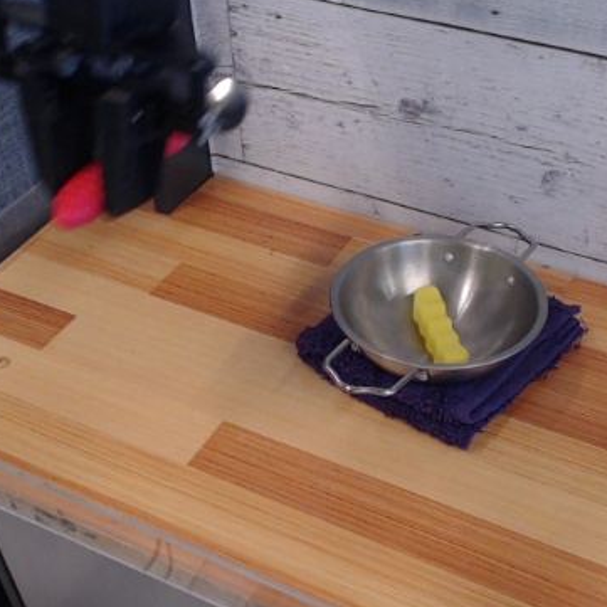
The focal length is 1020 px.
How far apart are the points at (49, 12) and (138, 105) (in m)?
0.044
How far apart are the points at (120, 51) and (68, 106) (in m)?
0.047
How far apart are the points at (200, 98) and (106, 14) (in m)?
0.042
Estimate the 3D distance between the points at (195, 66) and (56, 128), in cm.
7.3
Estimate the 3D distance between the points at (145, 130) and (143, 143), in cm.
0.5
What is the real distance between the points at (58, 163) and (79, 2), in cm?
6.8
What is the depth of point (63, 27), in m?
0.364
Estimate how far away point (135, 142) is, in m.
0.373
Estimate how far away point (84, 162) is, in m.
0.416
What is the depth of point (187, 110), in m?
0.366
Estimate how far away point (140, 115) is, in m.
0.370
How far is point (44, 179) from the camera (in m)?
0.402
